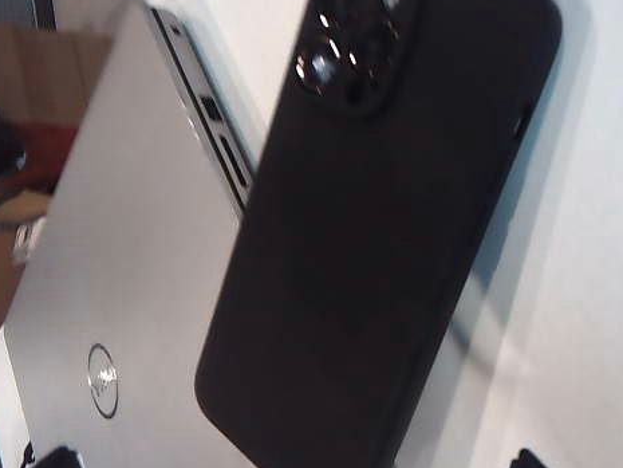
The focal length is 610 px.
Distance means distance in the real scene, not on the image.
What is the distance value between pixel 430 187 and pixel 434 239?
14 mm

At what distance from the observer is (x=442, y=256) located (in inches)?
6.21

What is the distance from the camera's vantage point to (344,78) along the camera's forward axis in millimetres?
176

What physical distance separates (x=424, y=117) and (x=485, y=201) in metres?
0.028

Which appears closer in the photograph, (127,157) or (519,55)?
(519,55)

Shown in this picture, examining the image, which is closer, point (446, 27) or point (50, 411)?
point (446, 27)

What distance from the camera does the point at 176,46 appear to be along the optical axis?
0.267 meters

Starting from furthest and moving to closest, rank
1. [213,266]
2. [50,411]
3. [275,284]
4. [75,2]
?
1. [75,2]
2. [50,411]
3. [213,266]
4. [275,284]

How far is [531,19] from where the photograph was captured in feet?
0.459

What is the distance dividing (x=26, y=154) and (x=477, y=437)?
1.635 metres

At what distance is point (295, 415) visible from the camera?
0.625 feet

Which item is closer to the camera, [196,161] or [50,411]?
[196,161]

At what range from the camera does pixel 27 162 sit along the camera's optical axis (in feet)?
5.356

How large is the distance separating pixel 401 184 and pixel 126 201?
17.1cm

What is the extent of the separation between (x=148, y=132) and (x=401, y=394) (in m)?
0.168

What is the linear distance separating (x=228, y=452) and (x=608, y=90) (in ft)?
0.616

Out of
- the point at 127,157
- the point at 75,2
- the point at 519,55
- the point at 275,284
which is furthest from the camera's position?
the point at 75,2

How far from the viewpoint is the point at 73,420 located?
0.377 metres

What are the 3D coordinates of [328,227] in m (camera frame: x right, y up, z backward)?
(0.005, 0.002, -0.181)

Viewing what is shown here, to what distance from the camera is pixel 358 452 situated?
17.4 cm

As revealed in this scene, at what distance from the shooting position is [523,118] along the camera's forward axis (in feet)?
0.477

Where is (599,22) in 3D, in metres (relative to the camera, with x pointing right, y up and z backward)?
(0.066, 0.049, -0.137)

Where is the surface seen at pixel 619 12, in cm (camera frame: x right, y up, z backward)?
(6.9, 5.0, -13.3)
